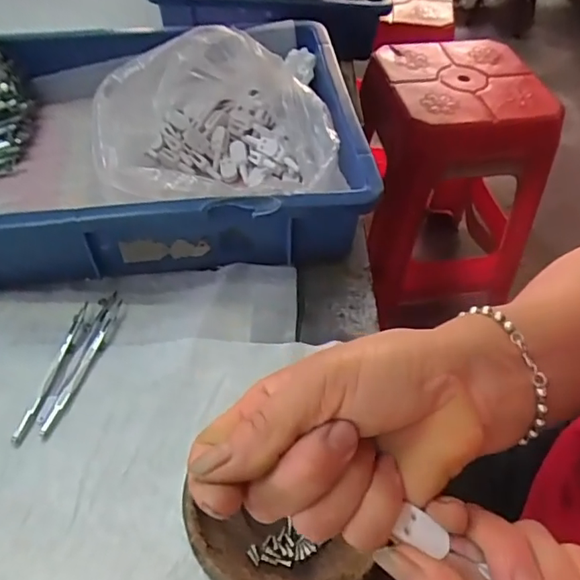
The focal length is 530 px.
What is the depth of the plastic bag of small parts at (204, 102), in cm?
45.1
